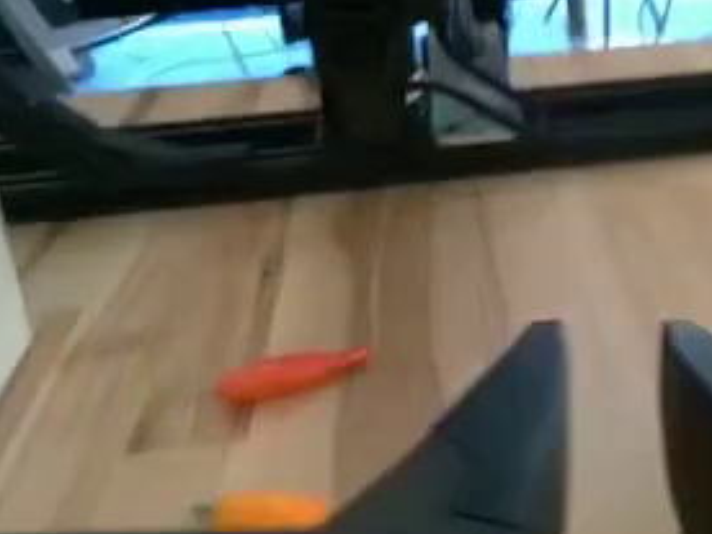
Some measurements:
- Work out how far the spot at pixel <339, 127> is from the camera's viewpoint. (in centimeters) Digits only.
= 46.3
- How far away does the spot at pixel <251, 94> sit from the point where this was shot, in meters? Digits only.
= 0.609
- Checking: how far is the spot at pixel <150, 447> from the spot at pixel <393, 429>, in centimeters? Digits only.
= 8.7
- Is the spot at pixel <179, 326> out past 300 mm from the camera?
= yes
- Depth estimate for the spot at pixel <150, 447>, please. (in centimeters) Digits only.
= 32.9
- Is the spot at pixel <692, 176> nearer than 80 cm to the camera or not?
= yes
